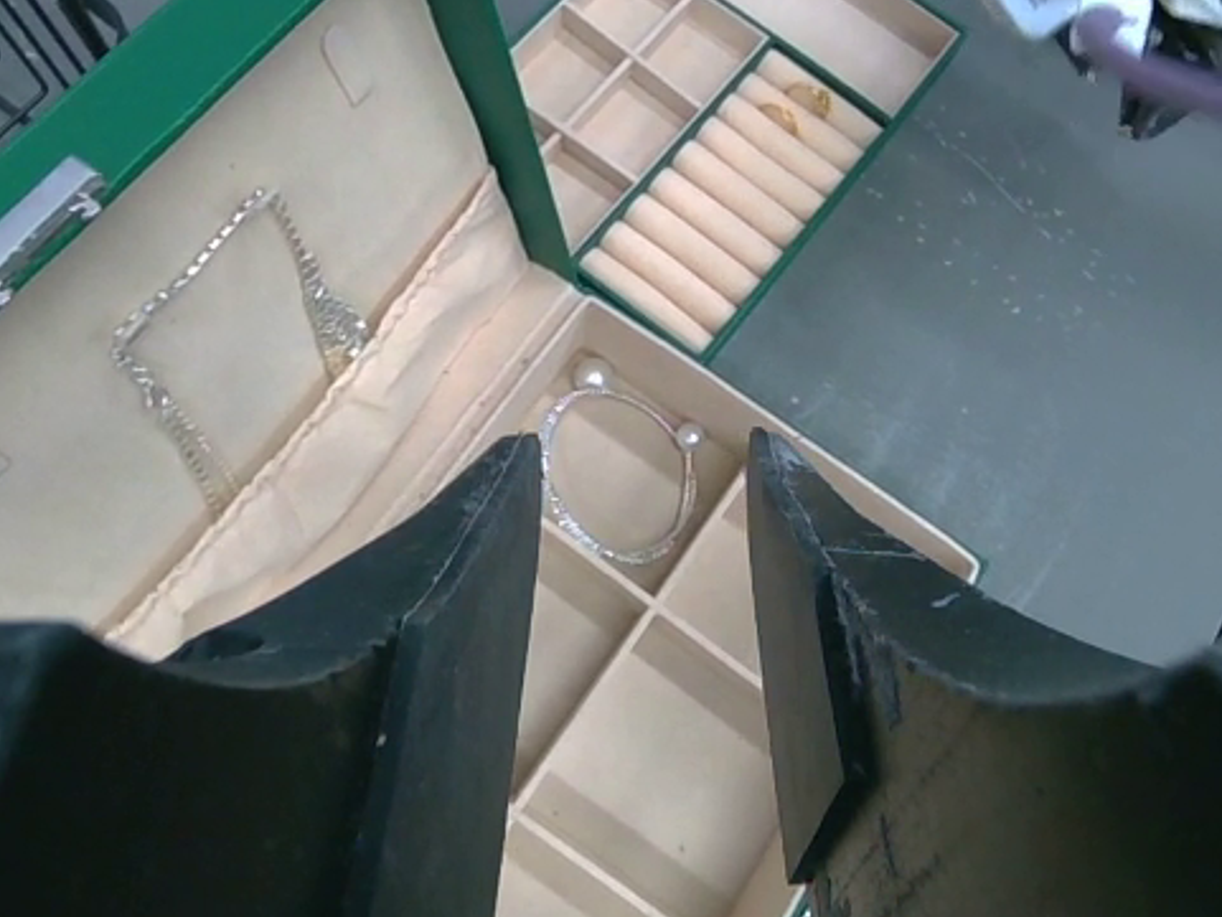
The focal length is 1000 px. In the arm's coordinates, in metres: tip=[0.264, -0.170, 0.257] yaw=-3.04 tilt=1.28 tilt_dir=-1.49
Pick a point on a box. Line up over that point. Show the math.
Box: pixel (217, 323)
Going straight down, the gripper lands at: (597, 636)
Offset right in the image: about -0.099 m
Offset up in the image: about 0.056 m
Image right, in the arm's axes = (cos(yaw), sin(yaw)) = (cos(-3.04), sin(-3.04)) = (-0.995, -0.101)
Image up, in the arm's axes = (-sin(yaw), cos(yaw)) = (0.101, -0.995)
Move = offset right * image right + offset up * image up = -0.099 * (-0.995, -0.101) + 0.056 * (0.101, -0.995) = (0.104, -0.046) m
Goal = tip + move = (0.264, -0.170) + (0.104, -0.046) = (0.368, -0.216) m
Length of the move = sqrt(0.104^2 + (-0.046)^2) = 0.114 m
Lined up already (within 0.02 m)? 0.114 >= 0.02, so no
